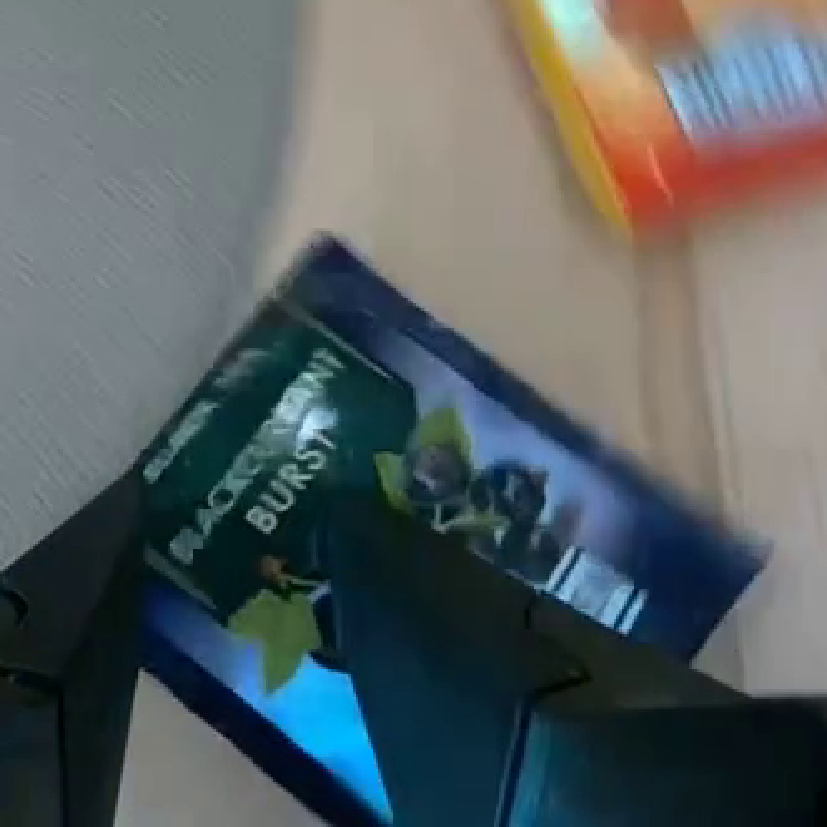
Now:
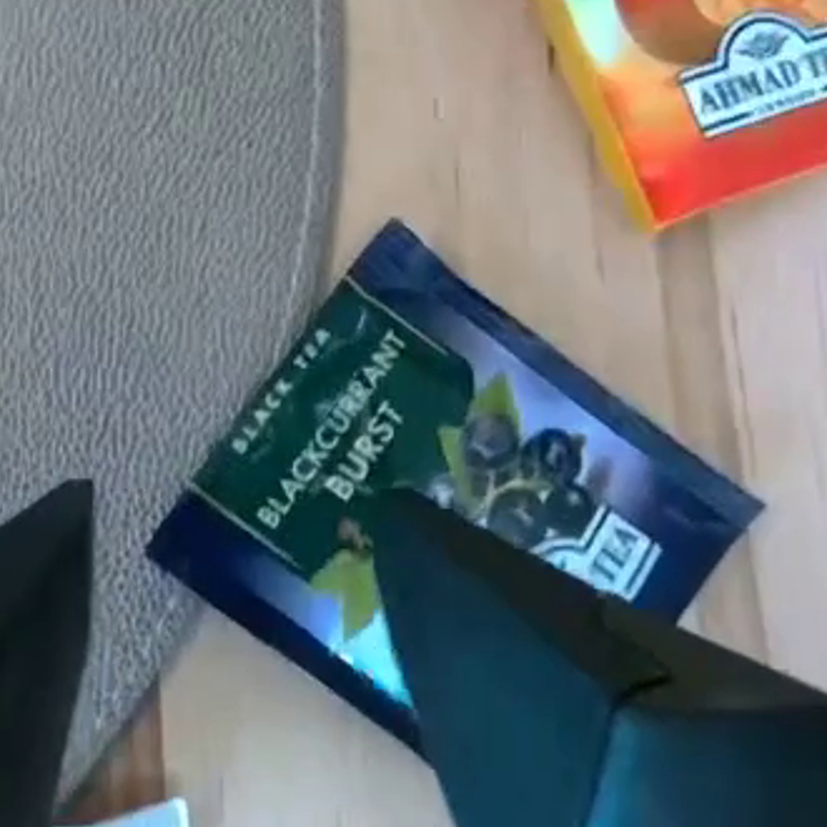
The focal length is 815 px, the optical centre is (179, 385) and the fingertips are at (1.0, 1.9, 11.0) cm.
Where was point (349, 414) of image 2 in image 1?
[274, 439]
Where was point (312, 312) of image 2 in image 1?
[235, 330]
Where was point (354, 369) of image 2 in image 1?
[281, 390]
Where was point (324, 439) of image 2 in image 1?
[245, 466]
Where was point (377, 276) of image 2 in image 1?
[307, 291]
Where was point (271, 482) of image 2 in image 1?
[185, 513]
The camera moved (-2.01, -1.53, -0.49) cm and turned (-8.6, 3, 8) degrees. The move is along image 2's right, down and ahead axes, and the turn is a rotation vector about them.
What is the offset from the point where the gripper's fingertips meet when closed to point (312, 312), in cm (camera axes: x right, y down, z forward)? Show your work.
Match in image 1: (235, 330)
Lens distortion: small
With the camera's turn undone = (235, 330) rotated by (8.6, -3, -8) degrees = (176, 201)
Disparity in x = 176 - 312 = -136 px
Pixels from centre = 176 - 179 = -3 px
Depth = (focal length · move right - pixels from centre · move ahead) / disparity = (815 · (-2.01) - (-3) · (-0.49)) / (-136) = (-1638.15 - 1.47) / (-136) = -1639.62 / (-136) = 12.1 cm
Right of the camera = (x - centre x) · depth / focal length = (312 - 179) · 12.1 / 815 = 2.0 cm
Down from the camera = (y - centre y) · depth / focal length = (312 - 385) · 12.1 / 815 = -1.1 cm
Offset = (right, down, depth) - fingertips = (2.0, -1.1, 12.1) - (1.0, 1.9, 11.0) = (1.0, -3.0, 1.1) cm
Is that point where the fingertips would close? no
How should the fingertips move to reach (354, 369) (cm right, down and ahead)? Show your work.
Match in image 1: (281, 390)
Lens distortion: small
With the camera's turn undone = (281, 390) rotated by (8.6, -3, -8) degrees = (230, 256)
Disparity in x = 230 - 354 = -124 px
Pixels from centre = 230 - 179 = 51 px
Depth = (focal length · move right - pixels from centre · move ahead) / disparity = (815 · (-2.01) - 51 · (-0.49)) / (-124) = (-1638.15 - (-24.99)) / (-124) = -1613.16 / (-124) = 13.0 cm
Right of the camera = (x - centre x) · depth / focal length = (354 - 179) · 13.0 / 815 = 2.8 cm
Down from the camera = (y - centre y) · depth / focal length = (369 - 385) · 13.0 / 815 = -0.3 cm
Offset = (right, down, depth) - fingertips = (2.8, -0.3, 13.0) - (1.0, 1.9, 11.0) = (1.8, -2.2, 2.0) cm
Is that point where the fingertips would close? no
